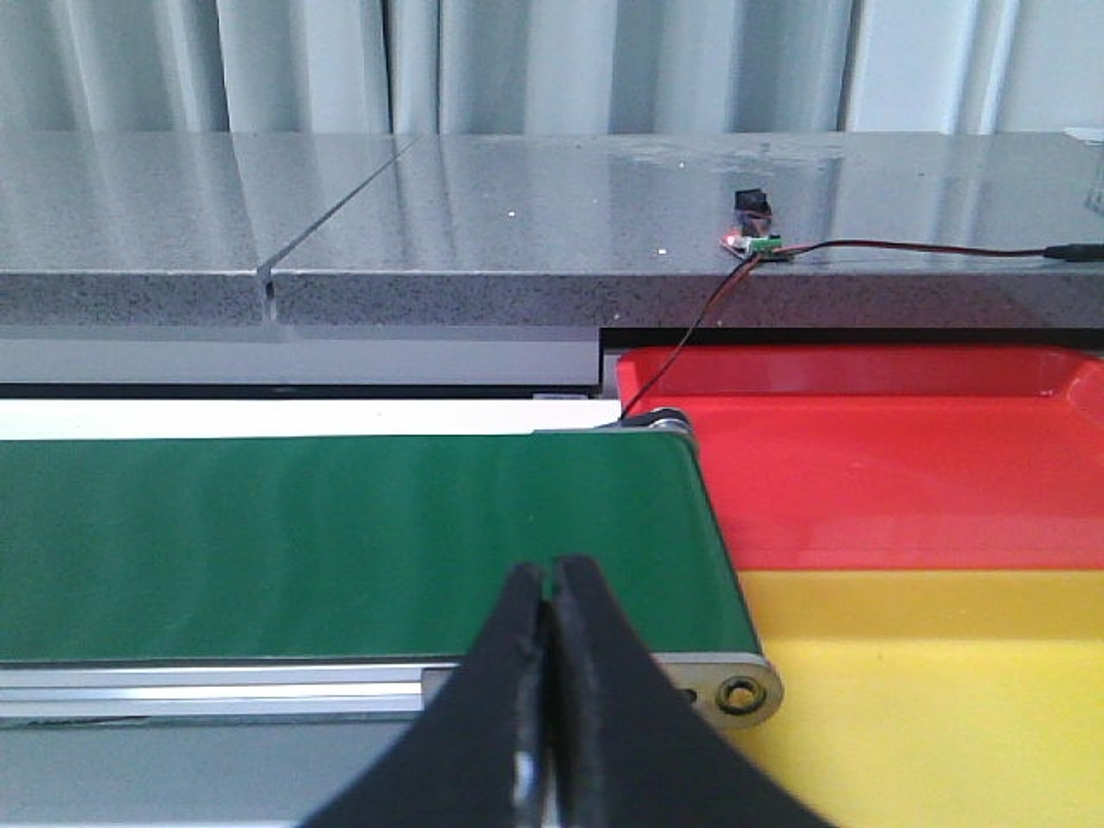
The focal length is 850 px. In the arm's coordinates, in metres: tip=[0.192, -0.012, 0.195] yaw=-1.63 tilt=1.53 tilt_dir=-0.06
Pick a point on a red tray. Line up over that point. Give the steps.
Red tray: pixel (853, 457)
Going straight down, the gripper lands: below the image
Gap right in the image ≈ 0.172 m
Gap up in the image ≈ 0.370 m
Image right, in the arm's axes = (cos(yaw), sin(yaw)) = (cos(-1.63), sin(-1.63)) = (-0.059, -0.998)
Image up, in the arm's axes = (-sin(yaw), cos(yaw)) = (0.998, -0.059)
Move = gap right * image right + gap up * image up = 0.172 * (-0.059, -0.998) + 0.370 * (0.998, -0.059) = (0.359, -0.193) m
Goal = tip + move = (0.192, -0.012) + (0.359, -0.193) = (0.551, -0.205) m
Distance to move = sqrt(0.359^2 + (-0.193)^2) = 0.408 m
Lined up already (within 0.02 m)? 0.408 >= 0.02, so no
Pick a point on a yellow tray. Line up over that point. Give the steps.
Yellow tray: pixel (944, 702)
Going straight down, the gripper lands: below the image
Gap right in the image ≈ 0.143 m
Gap up in the image ≈ 0.170 m
Image right, in the arm's axes = (cos(yaw), sin(yaw)) = (cos(-1.63), sin(-1.63)) = (-0.059, -0.998)
Image up, in the arm's axes = (-sin(yaw), cos(yaw)) = (0.998, -0.059)
Move = gap right * image right + gap up * image up = 0.143 * (-0.059, -0.998) + 0.170 * (0.998, -0.059) = (0.161, -0.153) m
Goal = tip + move = (0.192, -0.012) + (0.161, -0.153) = (0.353, -0.165) m
Distance to move = sqrt(0.161^2 + (-0.153)^2) = 0.222 m
Lined up already (within 0.02 m)? 0.222 >= 0.02, so no
